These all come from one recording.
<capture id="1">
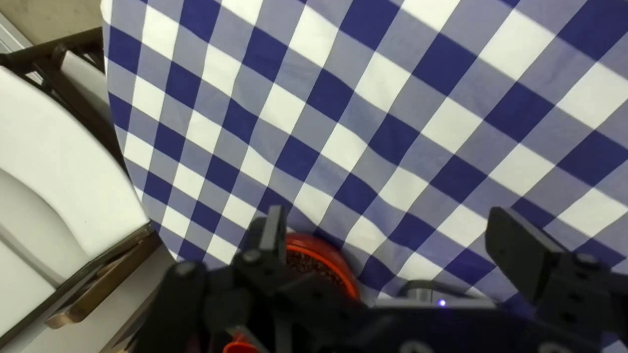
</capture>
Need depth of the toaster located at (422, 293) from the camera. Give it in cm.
roughly 43.8 centimetres
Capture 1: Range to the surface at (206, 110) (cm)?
roughly 44.7 centimetres
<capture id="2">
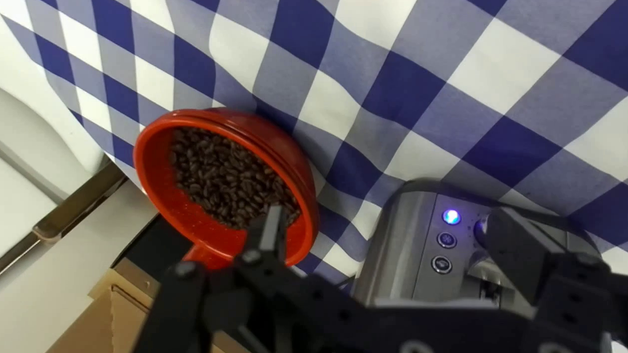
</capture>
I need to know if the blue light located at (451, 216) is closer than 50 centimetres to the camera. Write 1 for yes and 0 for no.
1
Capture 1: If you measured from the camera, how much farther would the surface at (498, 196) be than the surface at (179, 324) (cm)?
roughly 29.6 centimetres
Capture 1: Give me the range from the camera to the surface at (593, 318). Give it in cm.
roughly 8.4 centimetres
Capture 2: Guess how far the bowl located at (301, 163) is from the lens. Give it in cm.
roughly 28.8 centimetres
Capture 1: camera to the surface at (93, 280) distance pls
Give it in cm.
roughly 90.3 centimetres
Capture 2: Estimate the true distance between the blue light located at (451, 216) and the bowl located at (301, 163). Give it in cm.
roughly 11.7 centimetres
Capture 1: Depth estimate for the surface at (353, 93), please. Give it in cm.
roughly 37.9 centimetres
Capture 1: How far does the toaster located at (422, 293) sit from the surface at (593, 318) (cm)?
roughly 37.6 centimetres
